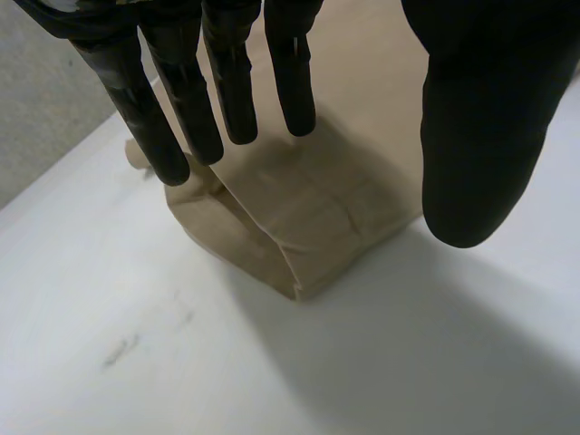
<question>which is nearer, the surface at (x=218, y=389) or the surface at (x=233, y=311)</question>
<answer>surface at (x=218, y=389)</answer>
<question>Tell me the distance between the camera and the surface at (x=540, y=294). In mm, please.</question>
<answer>125</answer>
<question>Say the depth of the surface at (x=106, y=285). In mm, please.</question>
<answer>257</answer>
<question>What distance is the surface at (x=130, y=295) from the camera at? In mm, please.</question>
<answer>234</answer>
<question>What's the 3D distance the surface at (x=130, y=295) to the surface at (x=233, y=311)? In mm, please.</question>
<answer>93</answer>
